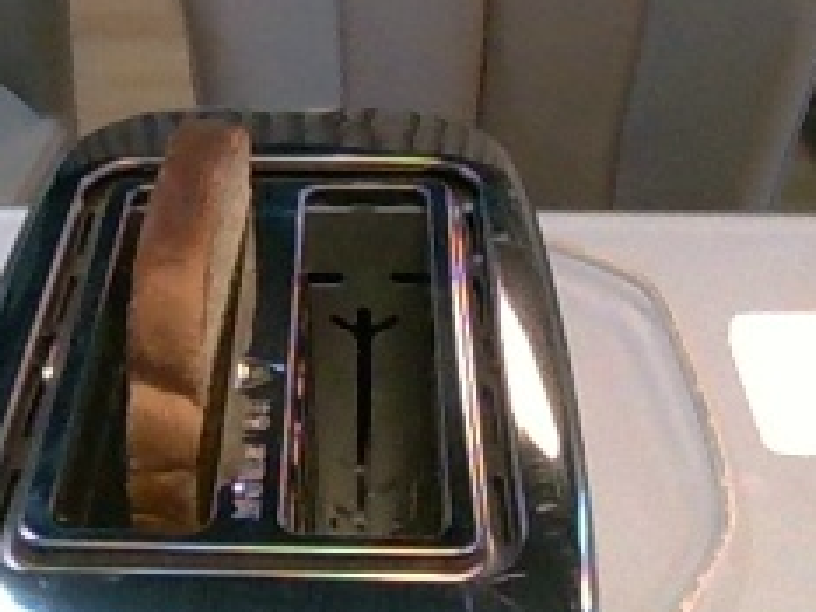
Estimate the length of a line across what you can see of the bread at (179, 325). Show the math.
Real span ~ 2.7 cm
Edges: (127, 319), (231, 331)
Span in the image = sqrt((231 - 127)**2 + (331 - 319)**2) = 105 px
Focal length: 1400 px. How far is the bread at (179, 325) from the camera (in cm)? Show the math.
Depth = focal length * real span / span in the image = 1400 * 2.7 / 105 = 36.0 cm
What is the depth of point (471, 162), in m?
0.43
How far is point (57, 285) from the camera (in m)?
0.39
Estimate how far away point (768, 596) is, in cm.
53.7
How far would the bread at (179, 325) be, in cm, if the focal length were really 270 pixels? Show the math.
Depth = focal length * real span / span in the image = 270 * 2.7 / 105 = 6.9 cm
